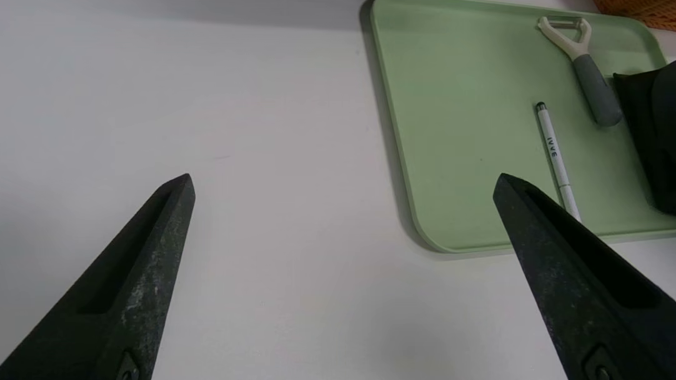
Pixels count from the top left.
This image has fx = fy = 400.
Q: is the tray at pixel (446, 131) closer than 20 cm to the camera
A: no
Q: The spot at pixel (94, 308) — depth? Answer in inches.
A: 2.8 in
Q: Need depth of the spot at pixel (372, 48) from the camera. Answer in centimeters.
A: 38.7 cm
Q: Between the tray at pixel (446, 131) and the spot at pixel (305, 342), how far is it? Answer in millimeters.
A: 225 mm
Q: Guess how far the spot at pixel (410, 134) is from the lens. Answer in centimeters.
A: 36.5 cm
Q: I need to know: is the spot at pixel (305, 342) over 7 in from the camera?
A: yes
